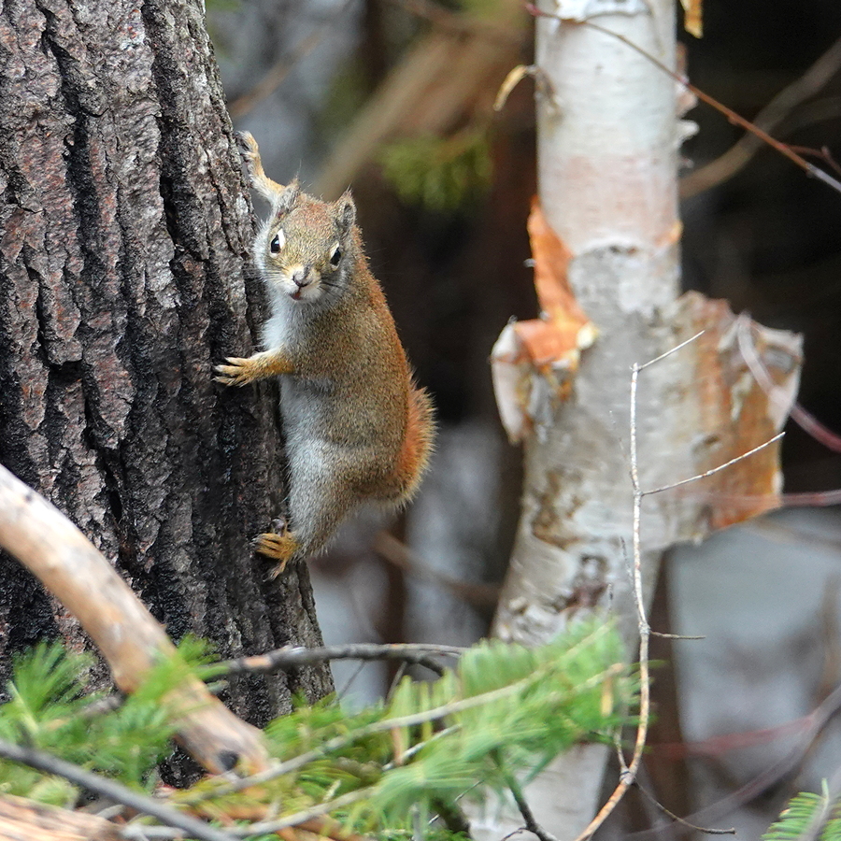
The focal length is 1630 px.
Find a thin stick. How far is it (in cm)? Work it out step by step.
Pixel: (341, 654)
Edges: (218, 665), (466, 649)
Apparent span = √((466 - 218)² + (665 - 649)²) = 249 px
Physical span ≈ 10.9 cm
Depth = focal length × physical span / apparent span = 1630 × 10.9 / 249 = 71.4 cm
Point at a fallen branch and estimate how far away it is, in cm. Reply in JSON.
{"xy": [69, 579], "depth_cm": 68.3}
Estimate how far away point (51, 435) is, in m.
0.869
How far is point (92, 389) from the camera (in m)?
0.876
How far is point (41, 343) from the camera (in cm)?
86.1
